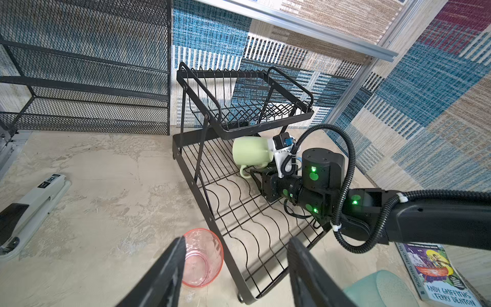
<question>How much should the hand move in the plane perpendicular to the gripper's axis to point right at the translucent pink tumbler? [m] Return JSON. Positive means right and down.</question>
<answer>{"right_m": -0.070, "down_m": 0.275}</answer>
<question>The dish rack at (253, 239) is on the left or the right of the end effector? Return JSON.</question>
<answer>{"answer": "right"}</answer>
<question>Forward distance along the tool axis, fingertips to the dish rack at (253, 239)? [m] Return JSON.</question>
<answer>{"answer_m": 0.217}</answer>
